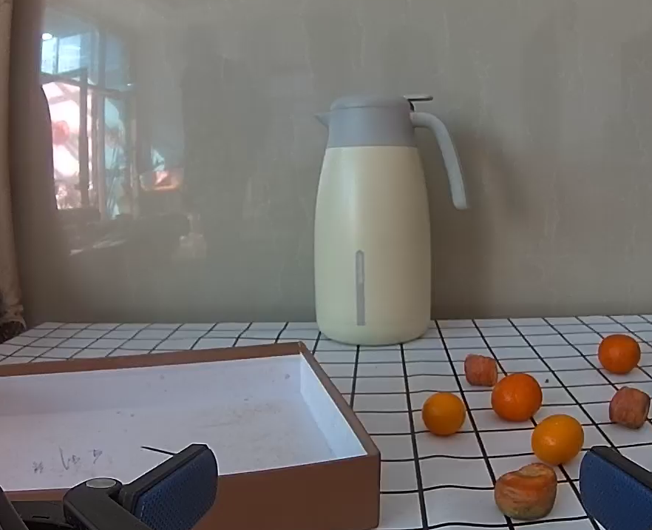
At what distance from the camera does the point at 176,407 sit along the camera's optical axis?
451 mm

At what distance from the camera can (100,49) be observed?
75.0 cm

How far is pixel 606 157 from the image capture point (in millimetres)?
696

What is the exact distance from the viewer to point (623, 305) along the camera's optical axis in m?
0.718

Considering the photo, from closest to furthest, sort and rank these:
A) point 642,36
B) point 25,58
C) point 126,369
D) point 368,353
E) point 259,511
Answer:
point 259,511
point 126,369
point 368,353
point 642,36
point 25,58

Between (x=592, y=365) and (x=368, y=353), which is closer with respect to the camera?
(x=592, y=365)

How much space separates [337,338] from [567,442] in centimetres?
34.1

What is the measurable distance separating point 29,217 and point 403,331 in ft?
2.013

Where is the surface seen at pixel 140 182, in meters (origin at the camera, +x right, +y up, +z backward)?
(-0.270, 0.122, -0.770)

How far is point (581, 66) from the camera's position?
682mm

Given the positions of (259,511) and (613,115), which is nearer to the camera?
(259,511)

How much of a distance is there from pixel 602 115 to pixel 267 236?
49.8 cm

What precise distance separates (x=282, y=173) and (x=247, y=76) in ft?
0.482

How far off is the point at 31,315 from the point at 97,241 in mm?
181

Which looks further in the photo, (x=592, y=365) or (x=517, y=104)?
(x=517, y=104)

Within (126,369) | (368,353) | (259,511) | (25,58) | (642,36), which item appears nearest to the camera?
(259,511)

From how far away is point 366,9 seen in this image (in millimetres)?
706

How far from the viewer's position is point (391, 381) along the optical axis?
0.507 metres

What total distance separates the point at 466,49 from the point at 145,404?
1.936 feet

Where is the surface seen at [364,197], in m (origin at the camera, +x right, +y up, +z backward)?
(0.041, 0.073, -0.596)

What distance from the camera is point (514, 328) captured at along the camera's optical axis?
0.663 meters

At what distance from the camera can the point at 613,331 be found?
0.620 meters

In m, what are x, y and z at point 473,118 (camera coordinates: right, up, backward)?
(0.193, 0.199, -0.710)
